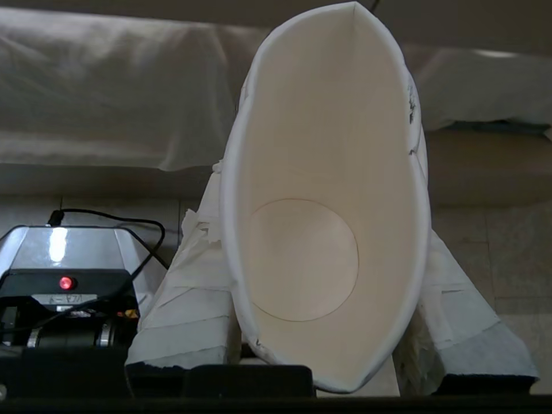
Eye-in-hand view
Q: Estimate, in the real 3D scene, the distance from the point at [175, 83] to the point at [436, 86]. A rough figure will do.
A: Roughly 432 millimetres in a straight line.
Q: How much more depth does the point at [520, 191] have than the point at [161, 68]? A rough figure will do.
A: Around 436 millimetres deeper.
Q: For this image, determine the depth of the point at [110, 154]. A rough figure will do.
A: I'd estimate 690 millimetres.
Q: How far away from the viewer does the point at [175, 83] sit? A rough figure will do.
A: About 591 millimetres.
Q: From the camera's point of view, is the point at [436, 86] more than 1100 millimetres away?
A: No.
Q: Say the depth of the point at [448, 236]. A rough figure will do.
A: The point at [448, 236] sits about 1203 millimetres away.
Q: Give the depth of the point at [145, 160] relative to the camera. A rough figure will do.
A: 705 millimetres.
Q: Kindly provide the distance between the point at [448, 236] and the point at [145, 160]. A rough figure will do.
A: Somewhere around 960 millimetres.
